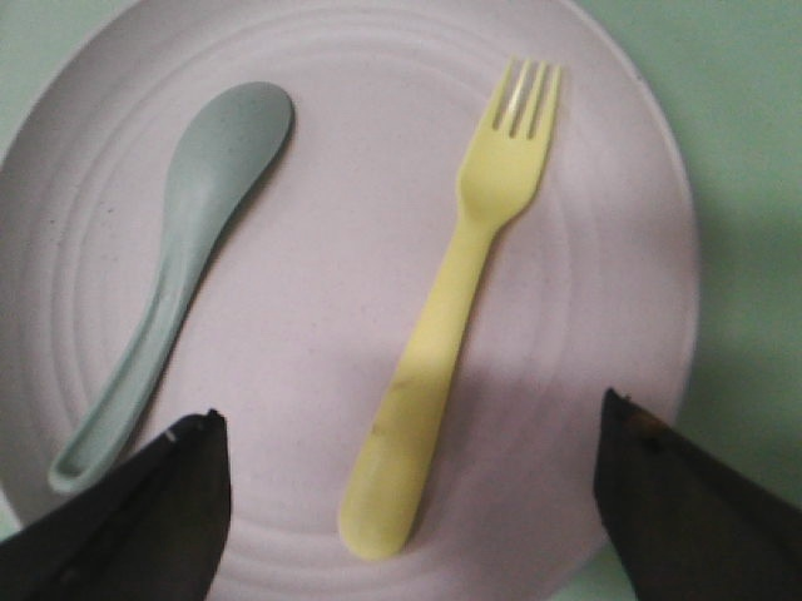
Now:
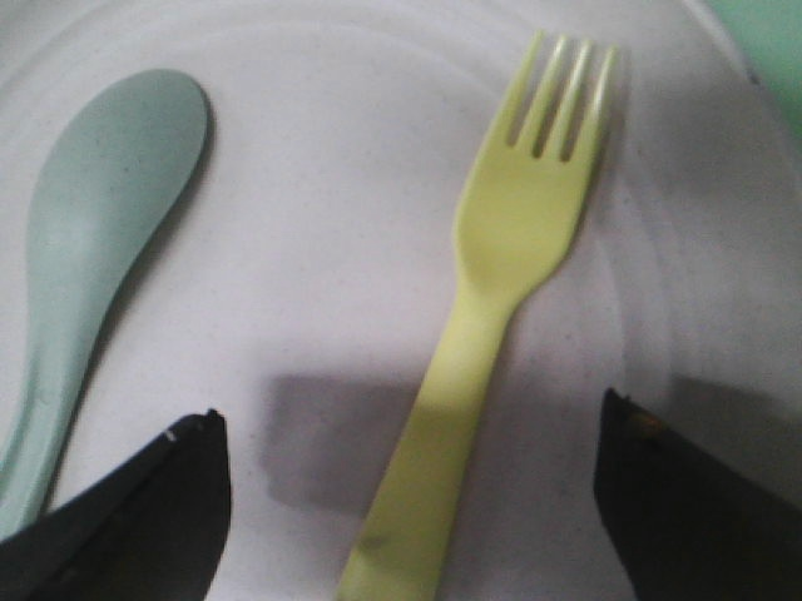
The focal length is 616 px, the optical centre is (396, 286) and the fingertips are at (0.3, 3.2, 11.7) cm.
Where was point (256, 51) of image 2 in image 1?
[325, 71]
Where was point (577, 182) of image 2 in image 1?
[538, 152]
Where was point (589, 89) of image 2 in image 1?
[545, 93]
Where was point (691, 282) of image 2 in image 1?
[613, 218]
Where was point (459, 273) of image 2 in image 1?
[459, 210]
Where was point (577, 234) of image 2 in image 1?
[538, 187]
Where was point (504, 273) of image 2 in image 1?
[489, 209]
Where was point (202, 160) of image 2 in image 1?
[286, 140]
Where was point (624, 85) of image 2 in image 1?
[568, 91]
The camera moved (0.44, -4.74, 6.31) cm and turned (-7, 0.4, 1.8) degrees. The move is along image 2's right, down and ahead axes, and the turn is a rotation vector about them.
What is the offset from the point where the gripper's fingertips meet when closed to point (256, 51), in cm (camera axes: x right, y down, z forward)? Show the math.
Same point in image 1: (325, 71)
Lens distortion: small
Without the rotation = (325, 71) rotated by (7, -0.4, -1.8) degrees = (308, -15)
Shift in y = -15 - 51 = -66 px
Pixels from centre = -15 - 286 = -301 px
Depth = (focal length * move down - pixels from centre * move ahead) / shift = (616 * (-4.74) - (-301) * 6.31) / (-66) = (-2919.84 - (-1899.31)) / (-66) = -1020.53 / (-66) = 15.5 cm
Right of the camera = (x - centre x) * depth / focal length = (256 - 396) * 15.5 / 616 = -3.5 cm
Down from the camera = (y - centre y) * depth / focal length = (51 - 286) * 15.5 / 616 = -5.9 cm
From the fingertips = (right, down, depth) - fingertips = (-3.5, -5.9, 15.5) - (0.3, 3.2, 11.7) = (-3.8, -9.1, 3.8) cm
Between the fingers? no
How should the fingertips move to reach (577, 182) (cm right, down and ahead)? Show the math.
Same point in image 1: (538, 152)
Lens distortion: small
Without the rotation = (538, 152) rotated by (7, -0.4, -1.8) degrees = (533, 66)
Shift in y = 66 - 182 = -116 px
Pixels from centre = 66 - 286 = -220 px
Depth = (focal length * move down - pixels from centre * move ahead) / shift = (616 * (-4.74) - (-220) * 6.31) / (-116) = (-2919.84 - (-1388.2)) / (-116) = -1531.64 / (-116) = 13.2 cm
Right of the camera = (x - centre x) * depth / focal length = (577 - 396) * 13.2 / 616 = 3.9 cm
Down from the camera = (y - centre y) * depth / focal length = (182 - 286) * 13.2 / 616 = -2.2 cm
From the fingertips = (right, down, depth) - fingertips = (3.9, -2.2, 13.2) - (0.3, 3.2, 11.7) = (3.6, -5.4, 1.5) cm
Between the fingers? no
